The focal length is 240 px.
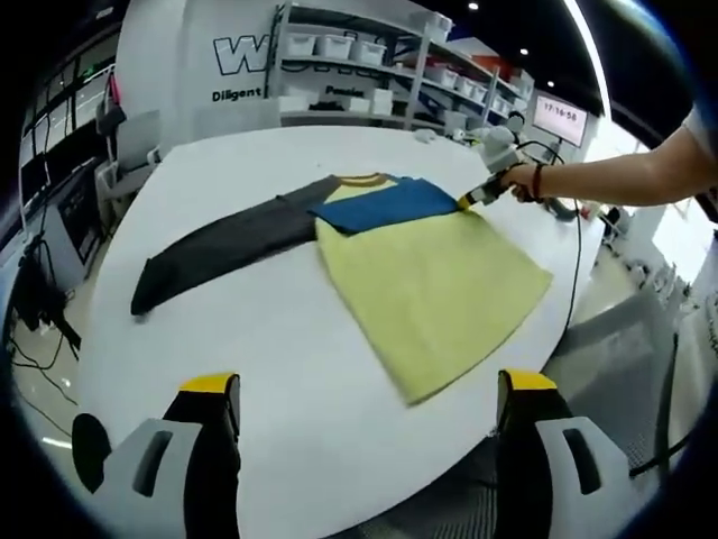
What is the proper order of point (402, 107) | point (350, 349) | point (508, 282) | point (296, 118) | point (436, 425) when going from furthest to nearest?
point (402, 107) > point (296, 118) > point (508, 282) > point (350, 349) > point (436, 425)

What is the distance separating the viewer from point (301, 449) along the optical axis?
0.457ft

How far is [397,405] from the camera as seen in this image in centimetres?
17.8

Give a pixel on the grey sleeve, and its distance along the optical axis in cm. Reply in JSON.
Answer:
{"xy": [219, 247], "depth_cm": 27.7}

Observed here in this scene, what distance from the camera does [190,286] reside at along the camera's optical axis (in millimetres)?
227

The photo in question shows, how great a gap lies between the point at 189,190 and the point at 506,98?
5.14 m

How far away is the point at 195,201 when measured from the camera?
36.4 cm

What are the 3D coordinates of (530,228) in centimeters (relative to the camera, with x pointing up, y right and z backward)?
(10.6, 42.6, -50.0)

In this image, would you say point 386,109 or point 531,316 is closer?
point 531,316

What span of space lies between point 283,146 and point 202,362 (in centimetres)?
69.1

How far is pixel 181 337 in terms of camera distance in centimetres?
18.2

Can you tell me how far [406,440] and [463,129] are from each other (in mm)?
3017

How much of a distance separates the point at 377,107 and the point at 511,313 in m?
2.57

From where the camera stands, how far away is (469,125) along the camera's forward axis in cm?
296.7

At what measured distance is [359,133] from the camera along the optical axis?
0.93 meters

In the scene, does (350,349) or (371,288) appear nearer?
(350,349)

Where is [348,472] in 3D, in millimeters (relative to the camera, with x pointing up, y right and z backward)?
(-152, -12, -131)

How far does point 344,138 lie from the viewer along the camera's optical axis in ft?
2.67
